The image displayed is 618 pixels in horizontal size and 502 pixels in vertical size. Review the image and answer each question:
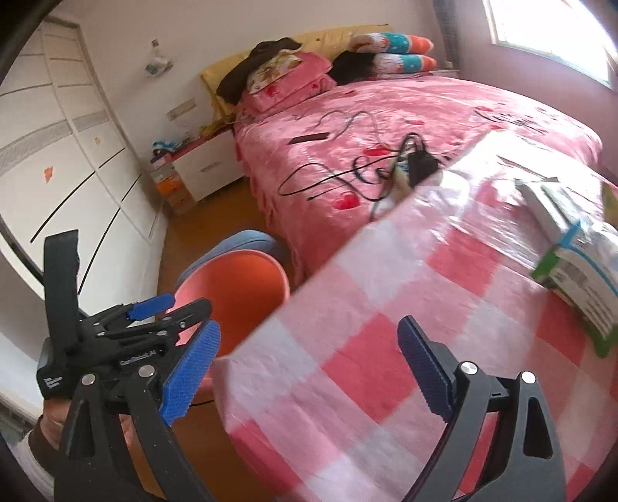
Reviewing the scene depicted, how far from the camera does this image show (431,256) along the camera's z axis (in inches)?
7.08

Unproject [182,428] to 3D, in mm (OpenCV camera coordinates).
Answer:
(-520, 694, 654)

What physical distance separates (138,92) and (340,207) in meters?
2.105

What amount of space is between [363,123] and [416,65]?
1.459m

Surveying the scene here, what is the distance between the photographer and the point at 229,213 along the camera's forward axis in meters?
1.513

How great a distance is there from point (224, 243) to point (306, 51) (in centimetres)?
162.9

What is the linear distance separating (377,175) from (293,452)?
1.583 ft

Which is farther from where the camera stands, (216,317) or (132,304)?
(216,317)

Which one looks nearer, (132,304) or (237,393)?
(237,393)

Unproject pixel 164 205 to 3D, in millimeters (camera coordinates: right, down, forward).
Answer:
(-1333, -453, 1817)

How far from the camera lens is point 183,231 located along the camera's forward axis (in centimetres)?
157.1

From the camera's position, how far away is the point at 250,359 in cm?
14.3

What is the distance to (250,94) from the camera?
1234 mm

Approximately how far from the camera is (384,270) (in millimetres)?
173

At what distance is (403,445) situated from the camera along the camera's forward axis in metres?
0.096

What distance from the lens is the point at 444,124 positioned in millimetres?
595

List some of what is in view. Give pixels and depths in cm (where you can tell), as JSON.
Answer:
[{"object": "table", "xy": [386, 348], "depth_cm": 14.3}, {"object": "crumpled green-and-white printed carton", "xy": [579, 278]}]

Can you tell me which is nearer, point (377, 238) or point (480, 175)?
point (377, 238)
